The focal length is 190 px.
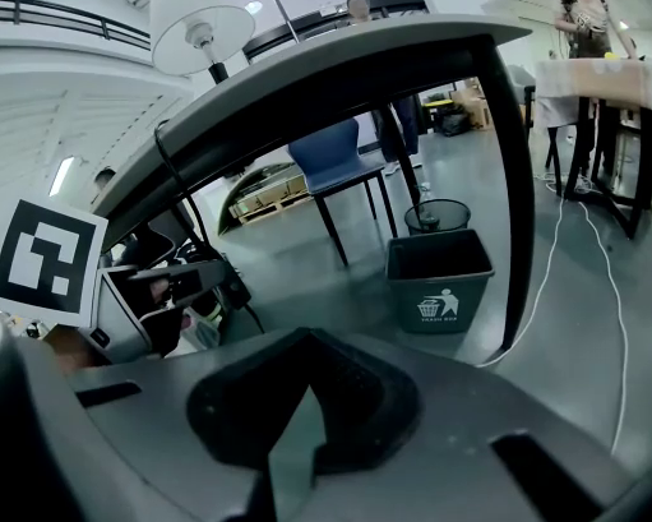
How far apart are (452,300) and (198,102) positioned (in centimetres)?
61.3

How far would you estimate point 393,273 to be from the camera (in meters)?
0.541

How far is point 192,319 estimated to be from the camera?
75.0 centimetres

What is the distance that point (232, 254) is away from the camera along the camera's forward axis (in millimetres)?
1735

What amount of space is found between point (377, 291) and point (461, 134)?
311.5cm

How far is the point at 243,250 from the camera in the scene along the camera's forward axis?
1717 millimetres

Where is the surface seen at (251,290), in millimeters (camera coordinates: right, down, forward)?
(-466, 194, 1178)

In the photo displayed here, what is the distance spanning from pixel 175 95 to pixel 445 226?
13.592 ft

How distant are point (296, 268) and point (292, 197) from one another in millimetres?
1265

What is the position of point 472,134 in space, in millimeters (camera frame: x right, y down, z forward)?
(2199, -1748, 2113)

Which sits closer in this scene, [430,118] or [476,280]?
[476,280]

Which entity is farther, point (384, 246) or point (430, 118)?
point (430, 118)

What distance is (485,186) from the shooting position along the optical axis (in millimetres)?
1135

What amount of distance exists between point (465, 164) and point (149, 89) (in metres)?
4.120

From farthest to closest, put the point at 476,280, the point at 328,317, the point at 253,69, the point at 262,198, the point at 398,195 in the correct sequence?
the point at 262,198 → the point at 398,195 → the point at 328,317 → the point at 476,280 → the point at 253,69

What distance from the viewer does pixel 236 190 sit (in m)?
2.209

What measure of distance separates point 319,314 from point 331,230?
0.399m

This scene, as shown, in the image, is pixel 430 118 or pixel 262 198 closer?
pixel 262 198

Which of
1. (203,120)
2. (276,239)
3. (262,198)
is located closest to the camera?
(203,120)

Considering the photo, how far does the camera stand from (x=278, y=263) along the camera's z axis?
1315 mm

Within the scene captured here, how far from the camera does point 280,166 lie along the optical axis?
2.081m

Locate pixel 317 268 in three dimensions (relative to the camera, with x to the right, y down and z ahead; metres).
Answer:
(-0.051, 0.045, 1.124)

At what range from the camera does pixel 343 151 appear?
1.039 metres
